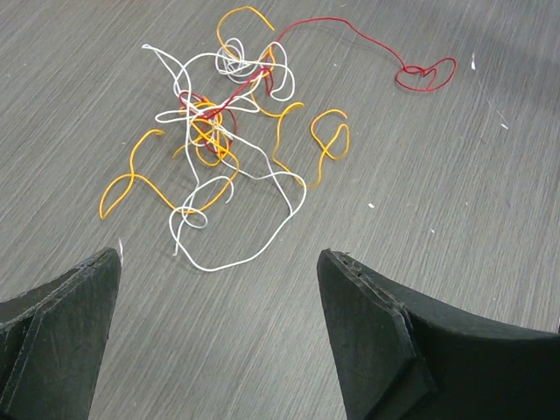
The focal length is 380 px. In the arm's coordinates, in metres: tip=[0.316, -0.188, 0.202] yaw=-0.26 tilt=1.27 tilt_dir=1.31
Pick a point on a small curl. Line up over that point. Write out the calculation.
Small curl: at (426, 73)
Going straight down, the gripper lands at: (226, 318)
Gap right in the picture ≈ 0.228 m
Gap up in the picture ≈ 0.270 m
Picture right, in the arm's axes = (cos(yaw), sin(yaw)) = (cos(-0.26), sin(-0.26)) = (0.966, -0.257)
Picture up, in the arm's axes = (-sin(yaw), cos(yaw)) = (0.257, 0.966)
Move = gap right × picture right + gap up × picture up = 0.228 × (0.966, -0.257) + 0.270 × (0.257, 0.966) = (0.290, 0.202) m
New position = tip + move = (0.316, -0.188) + (0.290, 0.202) = (0.606, 0.014) m
Length of the move = √(0.290² + 0.202²) = 0.353 m
Lined up before the move (within 0.02 m)? 0.353 ≥ 0.02, so no
